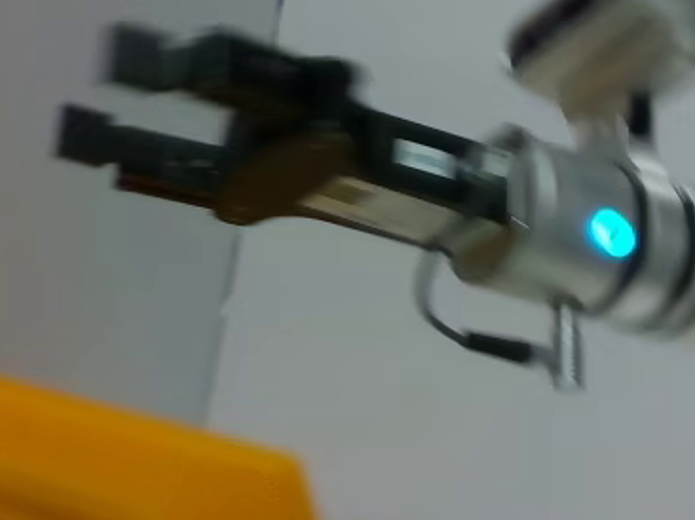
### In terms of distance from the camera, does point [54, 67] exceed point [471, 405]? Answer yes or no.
No.

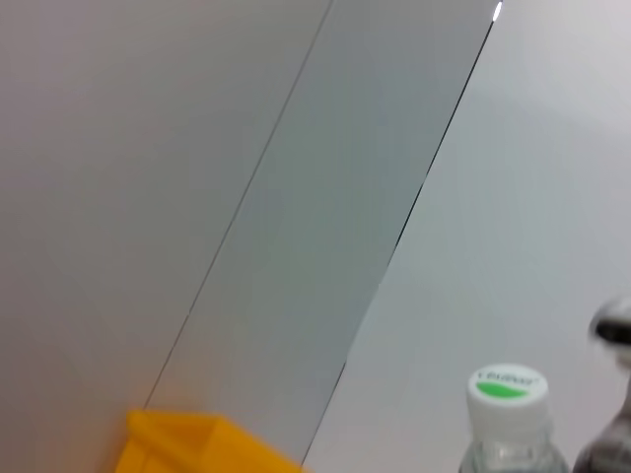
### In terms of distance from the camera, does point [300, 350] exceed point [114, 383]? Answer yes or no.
Yes.

